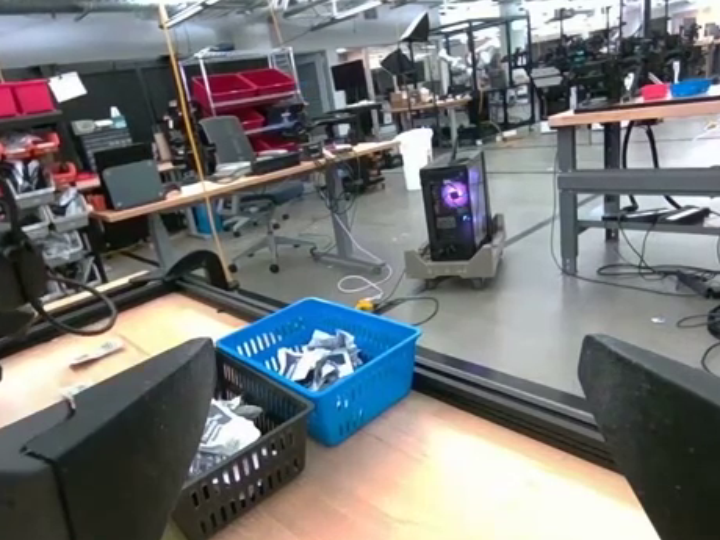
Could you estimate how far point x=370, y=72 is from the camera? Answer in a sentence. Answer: It's 4.05 meters away.
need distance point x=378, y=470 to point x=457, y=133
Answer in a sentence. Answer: I'd say 4.20 meters.
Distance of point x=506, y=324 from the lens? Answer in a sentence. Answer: The camera is 2.03 meters from point x=506, y=324.
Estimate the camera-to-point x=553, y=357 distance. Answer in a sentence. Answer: Point x=553, y=357 sits about 1.77 meters away.
